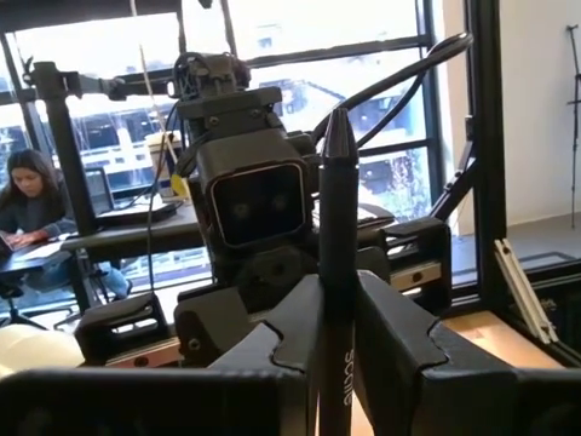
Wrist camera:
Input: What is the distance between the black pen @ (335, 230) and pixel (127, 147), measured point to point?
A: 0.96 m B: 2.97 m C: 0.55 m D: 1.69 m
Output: B
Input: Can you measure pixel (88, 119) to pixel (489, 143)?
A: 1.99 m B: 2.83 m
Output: B
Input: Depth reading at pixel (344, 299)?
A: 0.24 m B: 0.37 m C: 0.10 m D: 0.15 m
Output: C
